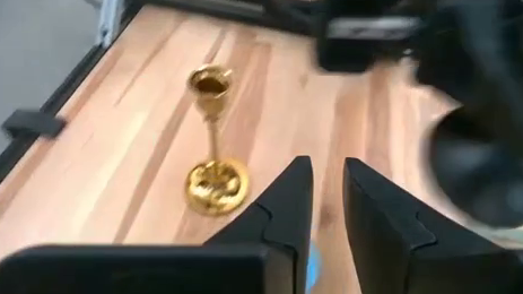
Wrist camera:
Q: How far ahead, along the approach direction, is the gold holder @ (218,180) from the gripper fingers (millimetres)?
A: 228
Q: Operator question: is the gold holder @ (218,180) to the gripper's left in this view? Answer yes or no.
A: Yes.
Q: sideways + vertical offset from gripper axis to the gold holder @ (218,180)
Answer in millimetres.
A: left 88, down 142
